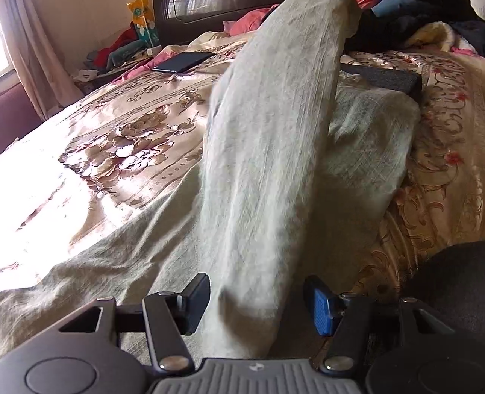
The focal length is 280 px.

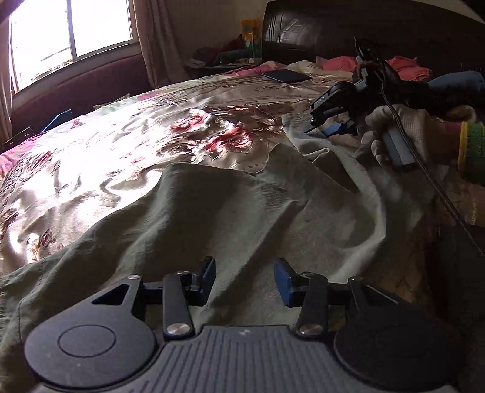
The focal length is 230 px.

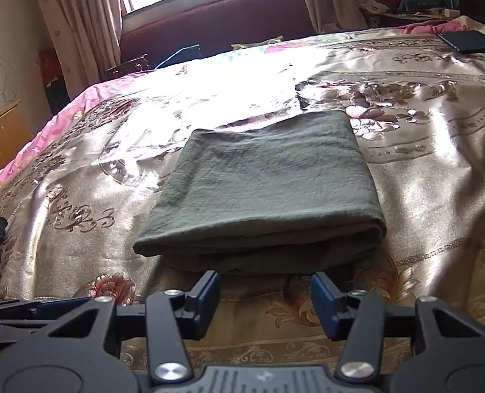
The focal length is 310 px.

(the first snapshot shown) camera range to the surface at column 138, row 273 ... 8 inches.
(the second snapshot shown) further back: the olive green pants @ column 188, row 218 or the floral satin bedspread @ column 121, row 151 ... The floral satin bedspread.
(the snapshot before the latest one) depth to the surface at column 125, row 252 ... 7 inches.
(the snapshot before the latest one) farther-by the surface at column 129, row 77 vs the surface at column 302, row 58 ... 16 inches.
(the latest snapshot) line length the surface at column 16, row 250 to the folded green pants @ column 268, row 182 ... 13 inches.
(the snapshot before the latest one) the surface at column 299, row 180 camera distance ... 10 inches.
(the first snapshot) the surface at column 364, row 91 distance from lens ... 12 inches.
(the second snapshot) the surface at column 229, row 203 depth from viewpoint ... 9 inches.
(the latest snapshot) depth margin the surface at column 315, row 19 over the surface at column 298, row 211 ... 62 inches.
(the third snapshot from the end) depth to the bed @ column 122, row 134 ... 17 inches.
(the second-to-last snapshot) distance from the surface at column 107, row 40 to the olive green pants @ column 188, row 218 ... 95 inches.
